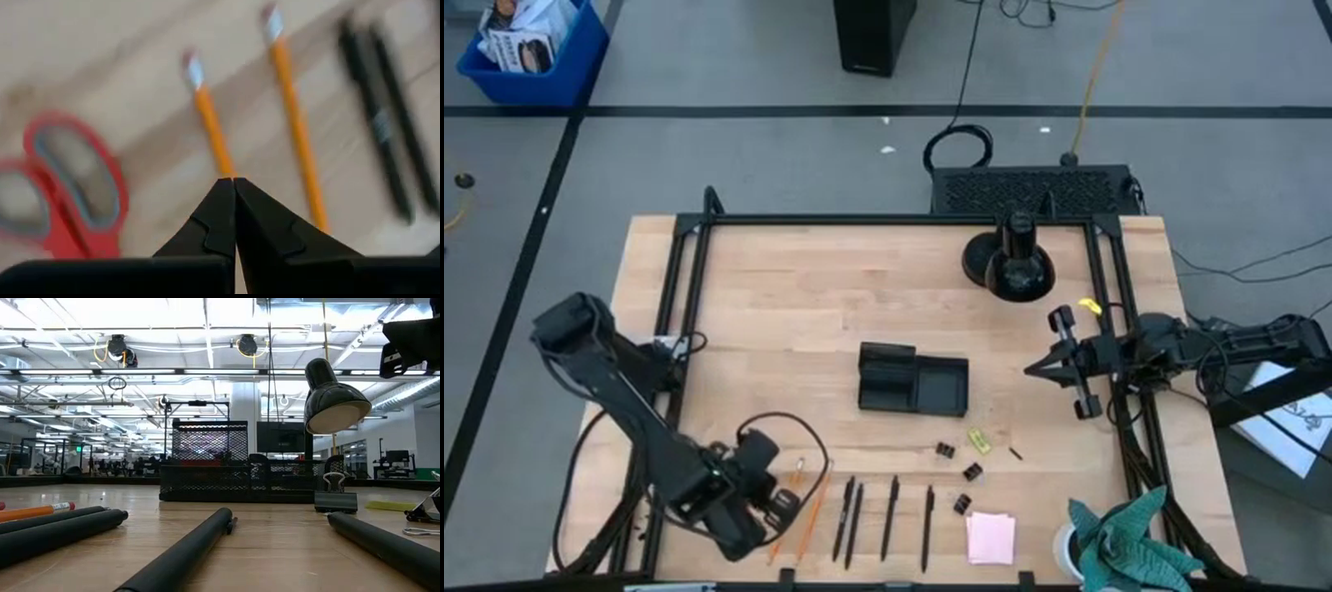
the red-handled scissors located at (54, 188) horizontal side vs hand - Left
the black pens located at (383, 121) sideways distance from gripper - Right: 115 millimeters
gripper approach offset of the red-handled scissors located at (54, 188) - 53 millimeters
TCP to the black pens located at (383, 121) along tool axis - 109 millimeters
